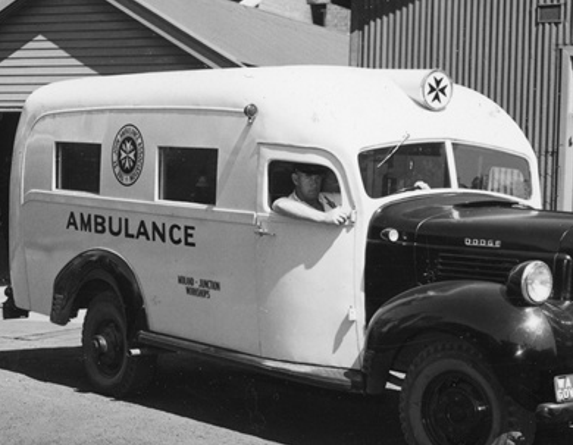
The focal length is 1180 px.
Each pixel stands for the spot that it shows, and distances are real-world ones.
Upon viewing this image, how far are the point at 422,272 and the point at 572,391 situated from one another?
1.35 meters

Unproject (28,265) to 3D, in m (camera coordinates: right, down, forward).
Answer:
(-2.20, 0.36, 10.45)

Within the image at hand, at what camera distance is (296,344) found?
25.4 ft

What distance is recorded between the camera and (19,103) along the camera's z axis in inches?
679

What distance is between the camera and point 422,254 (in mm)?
7230

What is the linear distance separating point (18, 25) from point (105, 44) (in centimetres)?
156

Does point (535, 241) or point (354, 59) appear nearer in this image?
point (535, 241)

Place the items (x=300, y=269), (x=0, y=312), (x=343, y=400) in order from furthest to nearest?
(x=0, y=312) > (x=343, y=400) > (x=300, y=269)

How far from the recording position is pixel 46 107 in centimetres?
1034

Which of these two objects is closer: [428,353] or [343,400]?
[428,353]

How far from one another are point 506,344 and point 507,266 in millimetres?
697

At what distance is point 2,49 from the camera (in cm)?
1731

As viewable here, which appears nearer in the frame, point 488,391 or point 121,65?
point 488,391

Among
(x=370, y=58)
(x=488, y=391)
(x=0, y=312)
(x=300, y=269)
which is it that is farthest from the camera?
(x=370, y=58)

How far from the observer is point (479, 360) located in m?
6.40

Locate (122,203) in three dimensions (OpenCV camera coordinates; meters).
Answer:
(-1.26, -0.15, 9.31)

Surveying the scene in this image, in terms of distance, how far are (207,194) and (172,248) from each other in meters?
0.55

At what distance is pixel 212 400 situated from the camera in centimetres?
941

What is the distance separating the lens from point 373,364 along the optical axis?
7157mm

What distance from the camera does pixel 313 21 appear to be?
32.9 m

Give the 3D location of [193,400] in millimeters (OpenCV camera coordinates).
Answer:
(-721, 1386, 9396)

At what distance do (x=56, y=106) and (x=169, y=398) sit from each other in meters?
2.68

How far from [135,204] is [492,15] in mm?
6305
